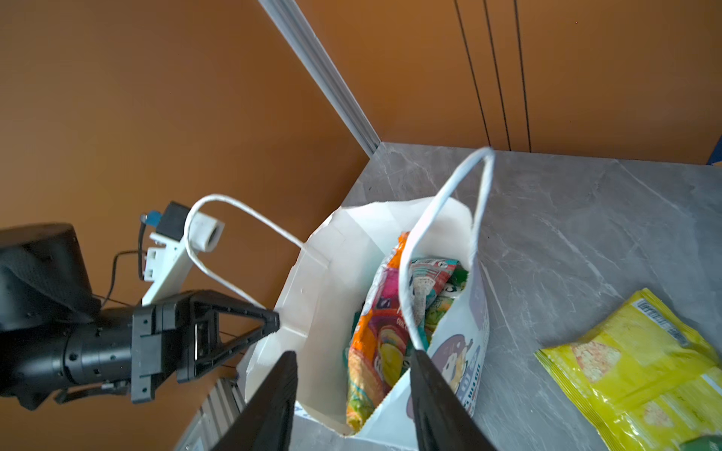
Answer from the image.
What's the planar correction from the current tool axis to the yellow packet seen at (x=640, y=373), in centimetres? The alignment correction needed for the yellow packet seen at (x=640, y=373) in gripper coordinates is 29.6 centimetres right and 16.1 centimetres down.
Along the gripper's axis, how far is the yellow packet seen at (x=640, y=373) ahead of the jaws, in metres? 0.100 metres more.
